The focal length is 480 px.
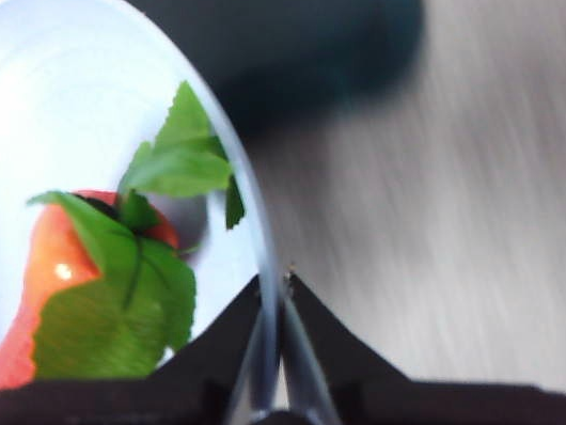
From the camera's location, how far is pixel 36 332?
13.7cm

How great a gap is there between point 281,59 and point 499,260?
111mm

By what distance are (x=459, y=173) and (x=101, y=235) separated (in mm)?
120

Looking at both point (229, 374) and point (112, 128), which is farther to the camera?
point (112, 128)

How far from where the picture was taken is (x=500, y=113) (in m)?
0.161

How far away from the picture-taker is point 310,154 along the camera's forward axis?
198mm

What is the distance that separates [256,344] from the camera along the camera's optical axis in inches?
3.97

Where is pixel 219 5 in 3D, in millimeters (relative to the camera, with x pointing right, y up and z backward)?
(-28, 90, -206)

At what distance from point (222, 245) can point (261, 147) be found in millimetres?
66

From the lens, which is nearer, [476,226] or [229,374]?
[229,374]

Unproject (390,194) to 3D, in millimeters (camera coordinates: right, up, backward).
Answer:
(41, 7, -183)

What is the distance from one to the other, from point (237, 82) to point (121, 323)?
11.4 centimetres

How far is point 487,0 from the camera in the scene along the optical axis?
159 mm

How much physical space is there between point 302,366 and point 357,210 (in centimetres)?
10.2

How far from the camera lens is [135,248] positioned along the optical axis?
0.147m

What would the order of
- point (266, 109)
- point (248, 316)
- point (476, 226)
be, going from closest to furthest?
1. point (248, 316)
2. point (476, 226)
3. point (266, 109)

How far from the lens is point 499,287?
16.8 centimetres

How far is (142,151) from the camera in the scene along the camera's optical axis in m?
0.161

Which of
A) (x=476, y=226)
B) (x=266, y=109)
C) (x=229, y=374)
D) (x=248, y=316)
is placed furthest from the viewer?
(x=266, y=109)

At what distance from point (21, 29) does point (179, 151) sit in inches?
3.56

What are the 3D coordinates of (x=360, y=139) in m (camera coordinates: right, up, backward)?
(0.030, 0.028, -0.186)

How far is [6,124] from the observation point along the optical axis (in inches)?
7.75

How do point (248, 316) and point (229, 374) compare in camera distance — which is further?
point (248, 316)
